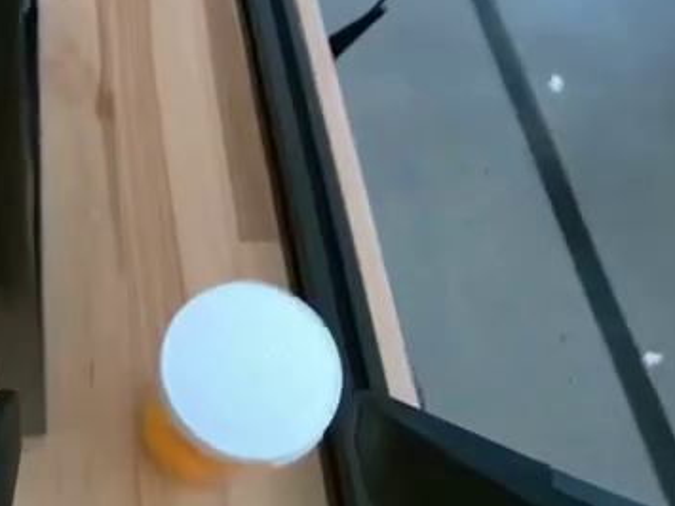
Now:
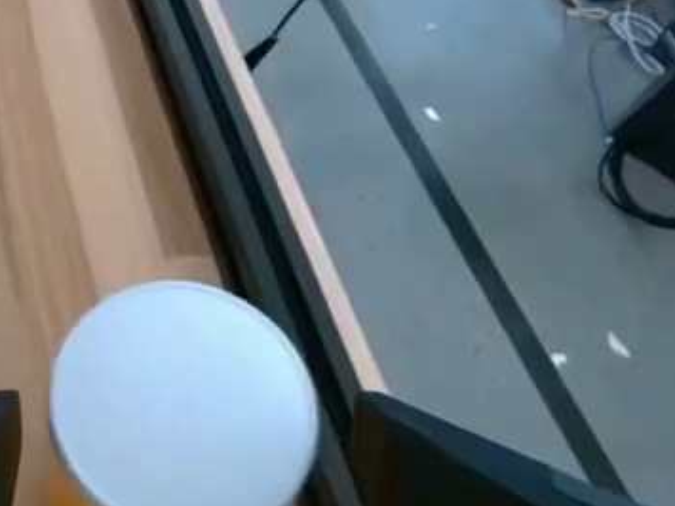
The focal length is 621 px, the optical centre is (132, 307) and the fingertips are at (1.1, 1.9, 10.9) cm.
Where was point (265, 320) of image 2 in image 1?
[313, 316]
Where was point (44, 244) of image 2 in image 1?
[145, 224]
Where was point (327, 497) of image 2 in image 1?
[343, 460]
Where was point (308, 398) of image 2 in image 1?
[337, 377]
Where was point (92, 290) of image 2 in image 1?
[179, 264]
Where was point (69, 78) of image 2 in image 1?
[177, 78]
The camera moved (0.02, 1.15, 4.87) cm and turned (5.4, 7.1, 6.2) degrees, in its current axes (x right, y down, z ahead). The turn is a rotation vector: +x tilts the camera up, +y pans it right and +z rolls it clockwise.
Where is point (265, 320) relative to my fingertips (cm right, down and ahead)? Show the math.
In image 1: (313, 316)
Lens distortion: small
Corrected for the turn = (313, 316) rotated by (-5.4, -7.1, -6.2) degrees = (236, 359)
Shift in y = 359 - 320 = 39 px
Pixels from centre = 359 - 307 = 52 px
Depth = (focal length · move down - pixels from centre · move ahead) / shift = (621 · 1.15 - 52 · 4.87) / 39 = (714.15 - 253.24) / 39 = 460.91 / 39 = 11.8 cm
Right of the camera = (x - centre x) · depth / focal length = (265 - 132) · 11.8 / 621 = 2.5 cm
Down from the camera = (y - centre y) · depth / focal length = (320 - 307) · 11.8 / 621 = 0.2 cm
From the fingertips = (right, down, depth) - fingertips = (2.5, 0.2, 11.8) - (1.1, 1.9, 10.9) = (1.4, -1.7, 0.9) cm
Between the fingers? maybe
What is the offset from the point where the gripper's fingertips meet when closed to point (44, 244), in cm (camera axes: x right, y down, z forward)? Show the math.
In image 1: (145, 224)
Lens distortion: small
Corrected for the turn = (145, 224) rotated by (-5.4, -7.1, -6.2) degrees = (62, 286)
Shift in y = 286 - 244 = 42 px
Pixels from centre = 286 - 307 = -21 px
Depth = (focal length · move down - pixels from centre · move ahead) / shift = (621 · 1.15 - (-21) · 4.87) / 42 = (714.15 - (-102.27)) / 42 = 816.42 / 42 = 19.4 cm
Right of the camera = (x - centre x) · depth / focal length = (44 - 132) · 19.4 / 621 = -2.7 cm
Down from the camera = (y - centre y) · depth / focal length = (244 - 307) · 19.4 / 621 = -2.0 cm
From the fingertips = (right, down, depth) - fingertips = (-2.7, -2.0, 19.4) - (1.1, 1.9, 10.9) = (-3.8, -3.9, 8.5) cm
Between the fingers? no
